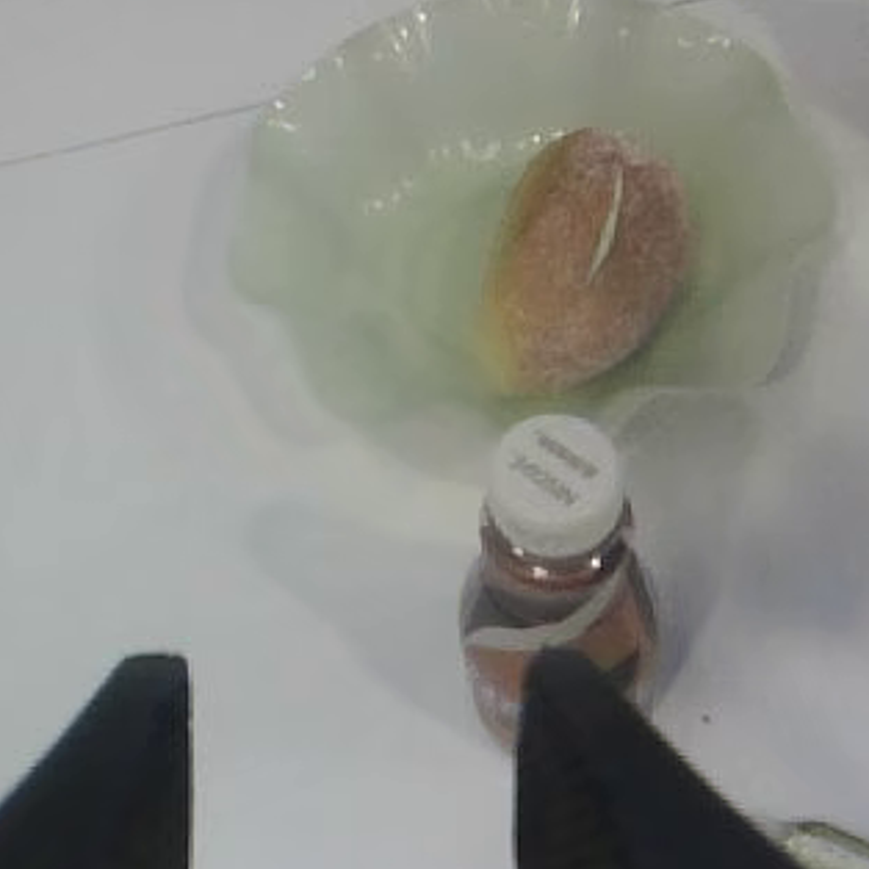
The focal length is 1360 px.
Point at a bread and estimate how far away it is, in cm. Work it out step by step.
Position in the image: (590, 255)
Edge pixels: (543, 391), (631, 143)
Size in pixels = √((631 - 543)² + (391 - 143)²) = 263 px
Physical size ≈ 9.6 cm
Depth = focal length × physical size / size in pixels = 1360 × 9.6 / 263 = 49.6 cm
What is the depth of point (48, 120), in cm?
63.1
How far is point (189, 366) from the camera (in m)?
0.546
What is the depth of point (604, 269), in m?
0.471
